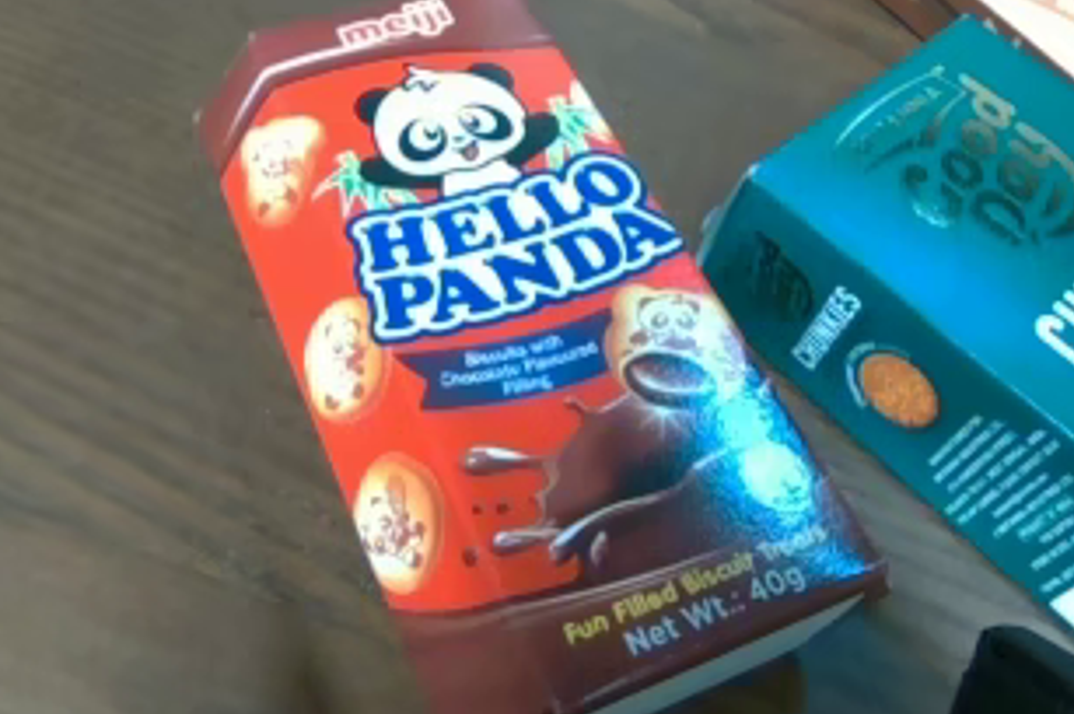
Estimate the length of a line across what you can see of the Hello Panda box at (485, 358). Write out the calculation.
Real span ≈ 7.2 cm
Edge pixels: (319, 434), (695, 264)
Span in the image = √((695 − 319)² + (434 − 264)²) = 413 px
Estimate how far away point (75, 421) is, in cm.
21.7
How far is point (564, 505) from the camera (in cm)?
17.4
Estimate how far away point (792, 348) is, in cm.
23.1
